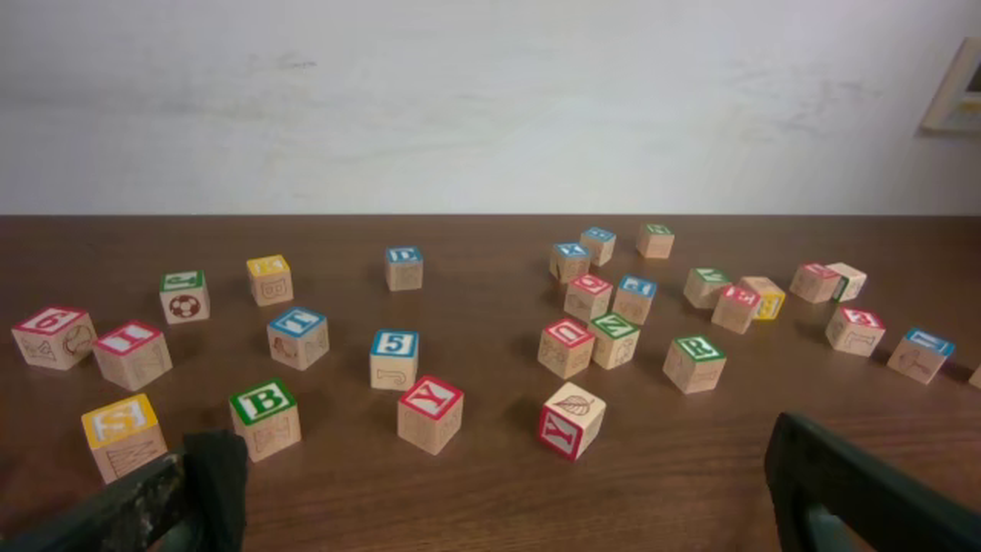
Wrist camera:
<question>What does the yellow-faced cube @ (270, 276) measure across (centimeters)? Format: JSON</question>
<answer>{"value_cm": 3.2}</answer>
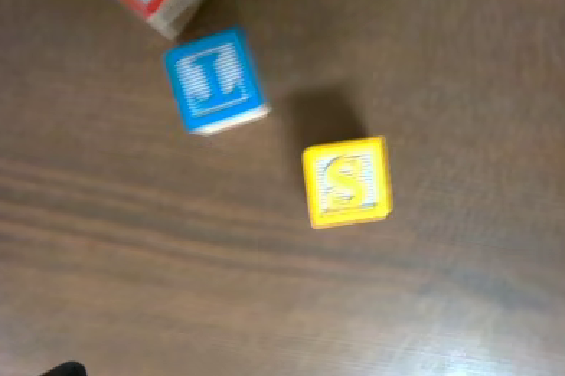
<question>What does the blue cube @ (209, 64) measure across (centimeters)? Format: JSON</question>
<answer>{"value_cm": 3.1}</answer>
